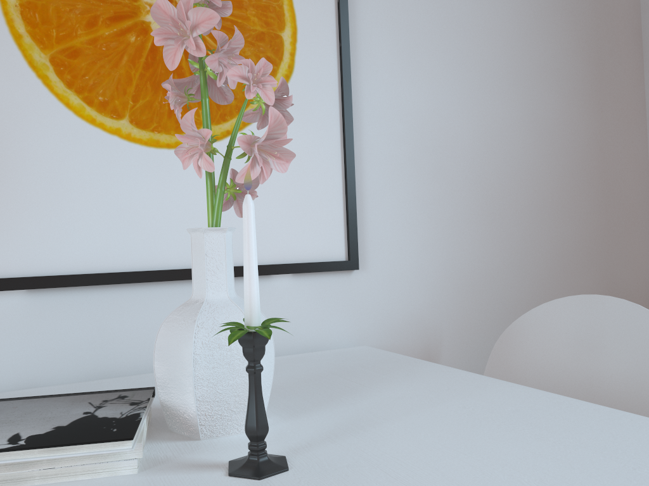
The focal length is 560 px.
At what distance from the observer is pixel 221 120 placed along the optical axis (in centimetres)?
110

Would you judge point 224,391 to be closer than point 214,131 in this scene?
Yes

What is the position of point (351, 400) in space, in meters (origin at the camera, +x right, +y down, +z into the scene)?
(0.06, 0.22, 0.77)

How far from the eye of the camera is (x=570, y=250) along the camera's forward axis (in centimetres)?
153

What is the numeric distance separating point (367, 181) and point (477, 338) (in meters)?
0.49

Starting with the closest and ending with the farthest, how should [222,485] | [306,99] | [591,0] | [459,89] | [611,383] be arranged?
[222,485] → [611,383] → [306,99] → [459,89] → [591,0]

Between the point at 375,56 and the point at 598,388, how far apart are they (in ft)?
2.71

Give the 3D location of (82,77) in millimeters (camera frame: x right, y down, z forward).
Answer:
(-396, -281, 989)

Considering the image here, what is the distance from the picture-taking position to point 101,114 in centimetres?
100

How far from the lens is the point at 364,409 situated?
0.72 meters

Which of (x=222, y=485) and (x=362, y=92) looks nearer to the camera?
(x=222, y=485)

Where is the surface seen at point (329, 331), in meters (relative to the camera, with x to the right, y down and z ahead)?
(0.05, 0.20, 1.20)

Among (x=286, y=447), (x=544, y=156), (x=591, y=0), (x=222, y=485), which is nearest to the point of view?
(x=222, y=485)

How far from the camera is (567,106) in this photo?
1551 mm

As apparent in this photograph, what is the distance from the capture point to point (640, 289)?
1.66 meters

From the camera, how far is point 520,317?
3.98 ft

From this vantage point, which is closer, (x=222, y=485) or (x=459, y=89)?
(x=222, y=485)

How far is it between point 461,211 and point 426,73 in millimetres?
340

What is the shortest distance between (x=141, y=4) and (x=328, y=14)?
40 cm

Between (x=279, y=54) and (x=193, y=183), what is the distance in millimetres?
330

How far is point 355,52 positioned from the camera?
125 cm

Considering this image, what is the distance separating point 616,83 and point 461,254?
0.78 metres

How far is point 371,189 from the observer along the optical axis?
1.26 meters
